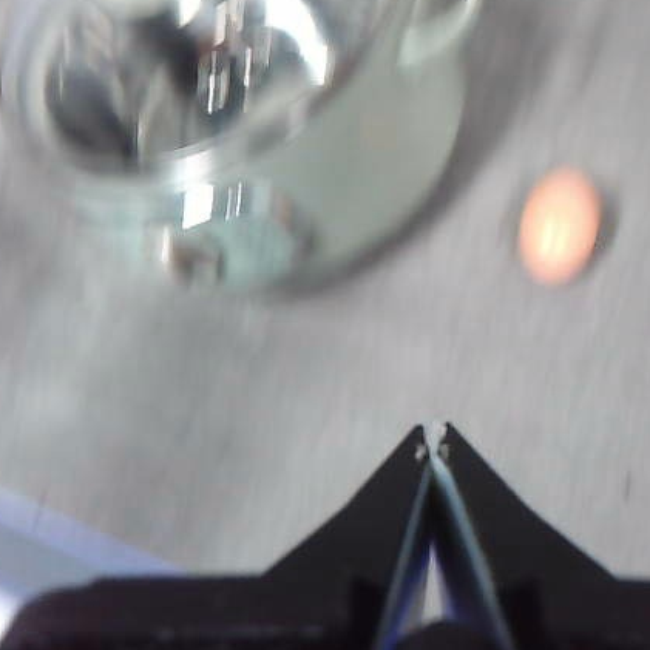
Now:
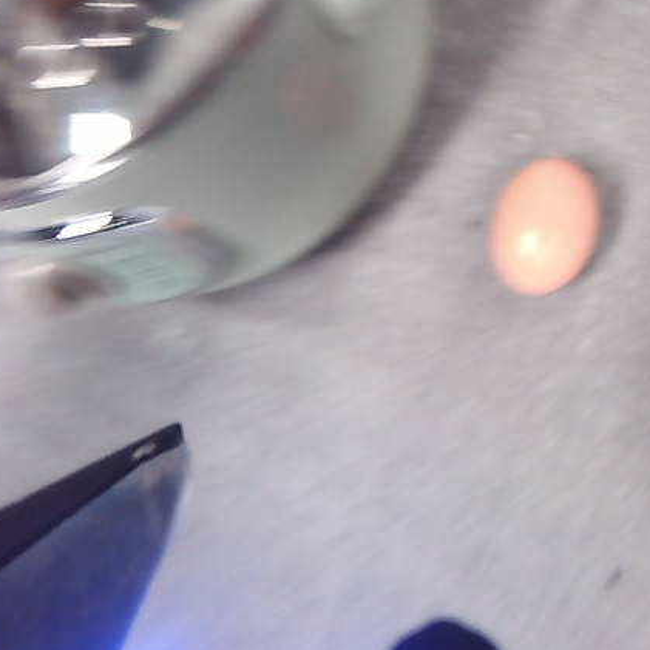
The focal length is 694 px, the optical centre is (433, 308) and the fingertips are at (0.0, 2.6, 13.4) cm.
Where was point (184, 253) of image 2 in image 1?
[286, 229]
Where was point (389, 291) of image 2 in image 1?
[436, 278]
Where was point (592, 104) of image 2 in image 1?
[590, 143]
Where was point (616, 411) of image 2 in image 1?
[622, 360]
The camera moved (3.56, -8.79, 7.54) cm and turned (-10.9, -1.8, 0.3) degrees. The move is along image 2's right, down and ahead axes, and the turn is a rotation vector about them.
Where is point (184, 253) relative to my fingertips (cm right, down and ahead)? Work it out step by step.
In image 1: (286, 229)
Lens distortion: small
Corrected for the turn = (286, 229) rotated by (10.9, 1.8, -0.3) degrees = (302, 92)
Disparity in y = 92 - 253 = -161 px
Pixels from centre = 92 - 308 = -216 px
Depth = (focal length * move down - pixels from centre * move ahead) / disparity = (694 * (-8.79) - (-216) * 7.54) / (-161) = (-6100.26 - (-1628.64)) / (-161) = -4471.62 / (-161) = 27.8 cm
Right of the camera = (x - centre x) * depth / focal length = (184 - 433) * 27.8 / 694 = -10.0 cm
Down from the camera = (y - centre y) * depth / focal length = (253 - 308) * 27.8 / 694 = -2.2 cm
From the fingertips = (right, down, depth) - fingertips = (-10.0, -2.2, 27.8) - (0.0, 2.6, 13.4) = (-10.0, -4.8, 14.4) cm
Is that point where the fingertips would close? no
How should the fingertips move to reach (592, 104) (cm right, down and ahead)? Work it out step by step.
In image 1: (590, 143)
Lens distortion: small
Corrected for the turn = (590, 143) rotated by (10.9, 1.8, -0.3) degrees = (623, -8)
Disparity in y = -8 - 104 = -112 px
Pixels from centre = -8 - 308 = -316 px
Depth = (focal length * move down - pixels from centre * move ahead) / disparity = (694 * (-8.79) - (-316) * 7.54) / (-112) = (-6100.26 - (-2382.64)) / (-112) = -3717.62 / (-112) = 33.2 cm
Right of the camera = (x - centre x) * depth / focal length = (592 - 433) * 33.2 / 694 = 7.6 cm
Down from the camera = (y - centre y) * depth / focal length = (104 - 308) * 33.2 / 694 = -9.8 cm
From the fingertips = (right, down, depth) - fingertips = (7.6, -9.8, 33.2) - (0.0, 2.6, 13.4) = (7.6, -12.4, 19.8) cm
Is that point where the fingertips would close? no
